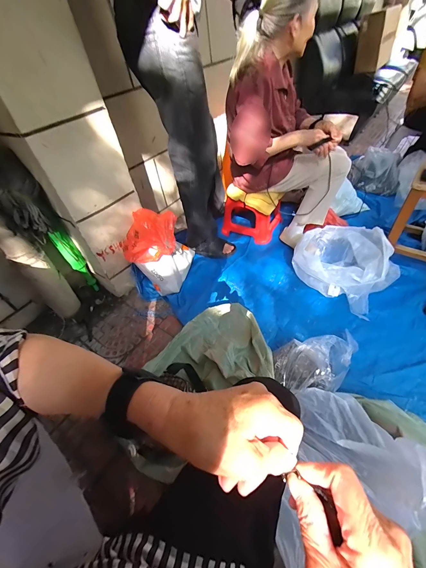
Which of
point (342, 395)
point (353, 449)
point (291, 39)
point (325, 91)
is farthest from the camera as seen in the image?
point (325, 91)

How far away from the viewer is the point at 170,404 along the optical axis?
20.0cm

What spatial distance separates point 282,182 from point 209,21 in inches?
35.34

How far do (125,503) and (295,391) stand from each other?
56.5 cm

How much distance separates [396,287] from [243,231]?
2.530 ft

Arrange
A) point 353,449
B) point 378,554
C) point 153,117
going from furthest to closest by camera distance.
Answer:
1. point 153,117
2. point 353,449
3. point 378,554

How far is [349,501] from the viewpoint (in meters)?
0.171

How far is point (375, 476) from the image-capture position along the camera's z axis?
0.505m

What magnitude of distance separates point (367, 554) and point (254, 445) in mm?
83

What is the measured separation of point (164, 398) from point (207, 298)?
0.971m

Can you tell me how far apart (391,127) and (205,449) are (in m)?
2.787

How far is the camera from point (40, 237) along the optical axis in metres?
0.970

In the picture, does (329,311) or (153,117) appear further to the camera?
(153,117)

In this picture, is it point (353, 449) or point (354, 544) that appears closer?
point (354, 544)

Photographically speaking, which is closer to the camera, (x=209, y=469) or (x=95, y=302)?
(x=209, y=469)

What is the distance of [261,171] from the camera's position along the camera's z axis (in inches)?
45.00

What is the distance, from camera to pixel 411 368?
862 millimetres

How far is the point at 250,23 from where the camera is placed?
87.5cm

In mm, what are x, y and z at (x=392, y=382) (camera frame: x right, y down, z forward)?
(598, 328, 843)

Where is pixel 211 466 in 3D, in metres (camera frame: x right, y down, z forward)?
(-0.001, 0.131, 0.181)

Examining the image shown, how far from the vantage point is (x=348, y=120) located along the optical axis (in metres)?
1.996

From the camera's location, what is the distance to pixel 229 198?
4.436 ft

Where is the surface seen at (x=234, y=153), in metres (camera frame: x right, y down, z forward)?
(0.091, -0.559, 1.078)
